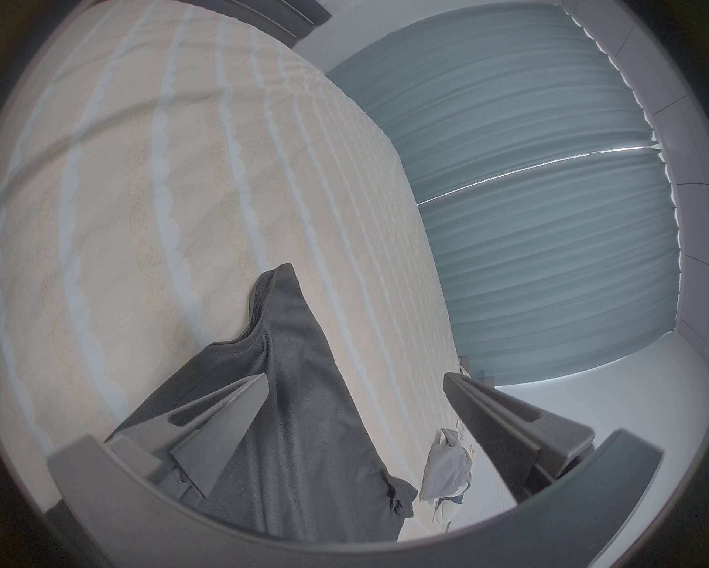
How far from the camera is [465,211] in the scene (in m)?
1.202

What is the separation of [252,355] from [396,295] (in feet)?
1.138

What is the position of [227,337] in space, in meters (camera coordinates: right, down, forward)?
(-0.098, 0.042, 0.129)

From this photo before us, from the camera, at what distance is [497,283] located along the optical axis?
121.2 centimetres

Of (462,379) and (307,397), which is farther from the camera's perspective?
(307,397)

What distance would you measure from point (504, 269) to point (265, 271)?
1.541 meters

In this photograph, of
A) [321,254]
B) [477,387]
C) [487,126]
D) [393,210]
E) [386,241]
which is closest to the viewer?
[477,387]

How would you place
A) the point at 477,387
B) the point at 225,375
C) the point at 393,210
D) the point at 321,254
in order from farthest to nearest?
the point at 393,210 → the point at 321,254 → the point at 225,375 → the point at 477,387

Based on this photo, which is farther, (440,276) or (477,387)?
(440,276)

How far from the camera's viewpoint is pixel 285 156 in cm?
22.0

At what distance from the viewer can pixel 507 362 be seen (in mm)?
1316

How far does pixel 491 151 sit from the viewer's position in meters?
0.980

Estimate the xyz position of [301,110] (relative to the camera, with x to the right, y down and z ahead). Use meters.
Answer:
(-0.096, -0.321, 0.272)

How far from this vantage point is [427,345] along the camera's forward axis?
58.0cm

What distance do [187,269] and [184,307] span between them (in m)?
0.028

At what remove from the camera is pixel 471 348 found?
1456 mm

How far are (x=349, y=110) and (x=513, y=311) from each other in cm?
161.5

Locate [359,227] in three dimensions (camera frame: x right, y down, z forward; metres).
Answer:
(0.011, -0.105, 0.351)

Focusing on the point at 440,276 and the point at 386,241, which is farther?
the point at 440,276

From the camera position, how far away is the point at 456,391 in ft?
0.245

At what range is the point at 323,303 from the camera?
9.01 inches

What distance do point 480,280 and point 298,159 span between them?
146.2 cm

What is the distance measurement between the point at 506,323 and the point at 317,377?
64.55 inches
